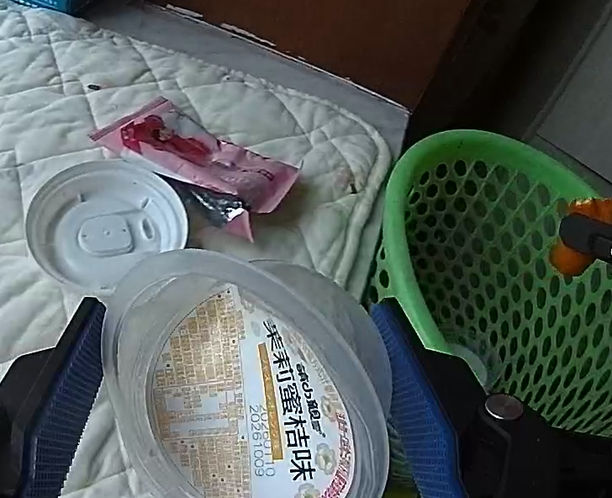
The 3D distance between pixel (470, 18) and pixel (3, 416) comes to 45.7 cm.
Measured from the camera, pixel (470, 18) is 41.3 cm away.
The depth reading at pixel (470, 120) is 84.5 cm.
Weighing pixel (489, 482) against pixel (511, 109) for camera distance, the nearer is pixel (489, 482).
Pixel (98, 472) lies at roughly 21.9 cm from the camera.
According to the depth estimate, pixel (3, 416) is 7.1 cm from the camera.
